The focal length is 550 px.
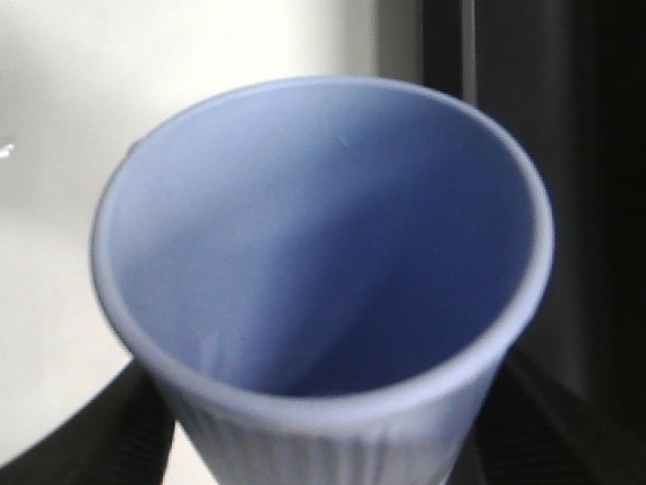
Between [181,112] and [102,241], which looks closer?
[102,241]

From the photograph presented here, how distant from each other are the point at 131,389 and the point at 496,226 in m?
0.079

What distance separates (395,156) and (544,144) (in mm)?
198

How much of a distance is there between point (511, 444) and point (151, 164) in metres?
0.092

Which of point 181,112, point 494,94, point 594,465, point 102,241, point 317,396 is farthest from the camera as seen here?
point 494,94

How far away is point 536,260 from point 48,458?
85mm

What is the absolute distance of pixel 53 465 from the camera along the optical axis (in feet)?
0.269

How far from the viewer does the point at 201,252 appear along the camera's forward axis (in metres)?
0.140

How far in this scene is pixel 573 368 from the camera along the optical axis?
1.014 feet

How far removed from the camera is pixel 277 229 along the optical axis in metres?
0.157

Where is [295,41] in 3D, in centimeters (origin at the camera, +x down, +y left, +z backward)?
(-13.2, 1.8, -36.2)

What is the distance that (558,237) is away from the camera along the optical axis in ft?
1.009

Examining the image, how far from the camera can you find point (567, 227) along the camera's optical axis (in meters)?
0.308

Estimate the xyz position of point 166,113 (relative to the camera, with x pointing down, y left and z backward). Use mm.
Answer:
(-85, 103, -367)

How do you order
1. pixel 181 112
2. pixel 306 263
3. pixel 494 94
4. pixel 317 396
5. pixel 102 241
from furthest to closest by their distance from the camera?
pixel 494 94, pixel 317 396, pixel 306 263, pixel 181 112, pixel 102 241

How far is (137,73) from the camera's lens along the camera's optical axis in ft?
1.216

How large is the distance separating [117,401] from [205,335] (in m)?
0.047

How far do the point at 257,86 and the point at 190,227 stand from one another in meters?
0.038

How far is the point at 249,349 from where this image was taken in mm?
169

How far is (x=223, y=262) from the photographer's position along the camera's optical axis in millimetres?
148

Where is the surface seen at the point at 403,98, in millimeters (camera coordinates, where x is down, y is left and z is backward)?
(-34, -19, -132)

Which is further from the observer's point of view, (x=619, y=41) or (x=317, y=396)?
(x=619, y=41)

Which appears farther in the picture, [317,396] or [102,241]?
[317,396]
